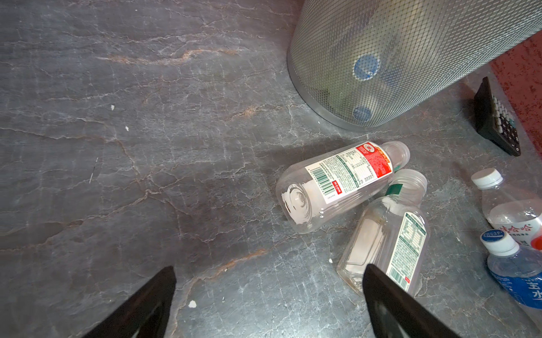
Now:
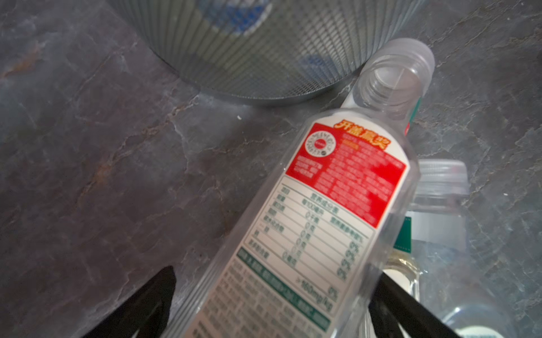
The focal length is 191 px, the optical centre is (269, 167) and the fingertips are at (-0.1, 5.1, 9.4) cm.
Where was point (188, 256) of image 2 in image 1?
[279, 169]
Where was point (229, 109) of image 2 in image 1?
[315, 117]
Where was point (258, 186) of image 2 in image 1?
[321, 154]
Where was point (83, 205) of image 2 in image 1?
[234, 120]
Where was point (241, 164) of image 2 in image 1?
[315, 141]
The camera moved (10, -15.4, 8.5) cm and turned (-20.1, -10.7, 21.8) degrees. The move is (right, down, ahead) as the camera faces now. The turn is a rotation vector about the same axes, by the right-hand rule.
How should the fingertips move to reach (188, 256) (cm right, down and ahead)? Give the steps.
In image 1: (279, 169)
Lens distortion: small
Corrected for the turn = (279, 169) rotated by (20.1, 10.7, -21.8) degrees = (303, 88)
Disparity in y = 88 - 256 = -168 px
Pixels from centre = 88 - 167 = -79 px
Depth = (focal length * move down - pixels from centre * move ahead) / disparity = (191 * (-15.4) - (-79) * 8.5) / (-168) = (-2941.4 - (-671.5)) / (-168) = -2269.9 / (-168) = 13.5 cm
Right of the camera ~ -5.7 cm
Down from the camera ~ 5.9 cm
From the fingertips = (right, down, depth) - fingertips = (-5.7, 5.9, 13.5) - (-0.1, 5.1, 9.4) = (-5.6, 0.8, 4.1) cm
Would closing now pinch that exact spot? no
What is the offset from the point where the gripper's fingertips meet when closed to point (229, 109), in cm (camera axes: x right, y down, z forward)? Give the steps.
In image 1: (315, 117)
Lens distortion: small
Corrected for the turn = (315, 117) rotated by (20.1, 10.7, -21.8) degrees = (325, 3)
Disparity in y = 3 - 109 = -106 px
Pixels from centre = 3 - 167 = -164 px
Depth = (focal length * move down - pixels from centre * move ahead) / disparity = (191 * (-15.4) - (-164) * 8.5) / (-106) = (-2941.4 - (-1394)) / (-106) = -1547.4 / (-106) = 14.6 cm
Right of the camera ~ -3.0 cm
Down from the camera ~ -4.2 cm
From the fingertips = (right, down, depth) - fingertips = (-3.0, -4.2, 14.6) - (-0.1, 5.1, 9.4) = (-2.9, -9.3, 5.2) cm
Would closing now pinch that exact spot? no
